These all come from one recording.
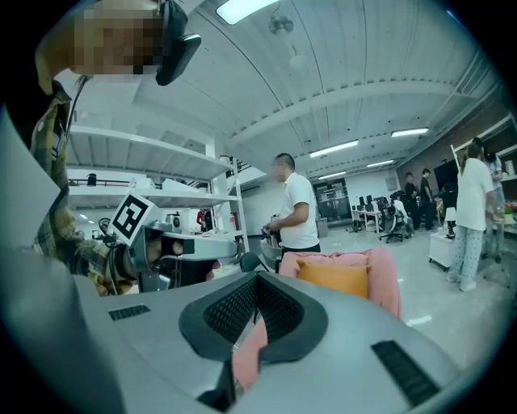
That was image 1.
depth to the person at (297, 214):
82.9 cm
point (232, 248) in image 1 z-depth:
16.4 cm
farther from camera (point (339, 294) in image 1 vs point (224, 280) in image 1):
point (224, 280) in image 1
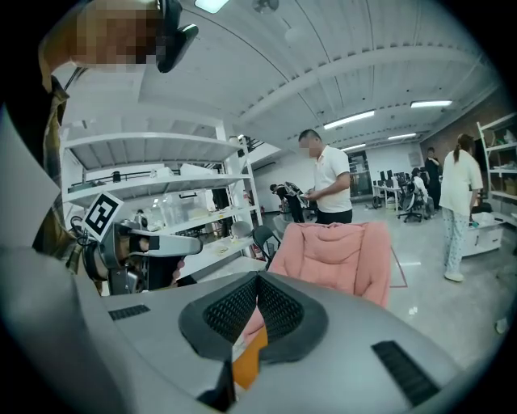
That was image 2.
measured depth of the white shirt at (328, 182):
95.8 cm
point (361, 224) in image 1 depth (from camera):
407.4 cm
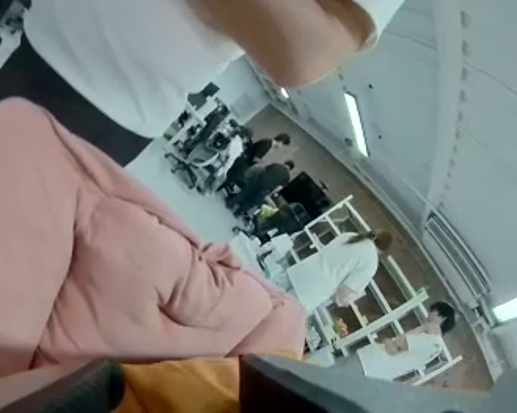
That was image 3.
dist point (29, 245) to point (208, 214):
331.5 cm
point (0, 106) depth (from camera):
9.9 cm
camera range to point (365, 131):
390.9 cm
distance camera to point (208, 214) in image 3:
338.5 cm
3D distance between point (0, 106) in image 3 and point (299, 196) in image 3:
477.6 cm
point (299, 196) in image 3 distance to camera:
477.9 cm
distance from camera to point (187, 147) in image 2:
120.4 cm
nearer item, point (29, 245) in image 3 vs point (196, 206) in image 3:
point (29, 245) in image 3
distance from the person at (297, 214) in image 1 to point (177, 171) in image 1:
147.8 cm
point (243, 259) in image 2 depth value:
199.0 cm
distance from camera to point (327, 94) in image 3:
456.1 cm
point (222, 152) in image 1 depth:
204.0 cm
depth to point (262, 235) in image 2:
137.8 cm
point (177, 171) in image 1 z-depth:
132.6 cm
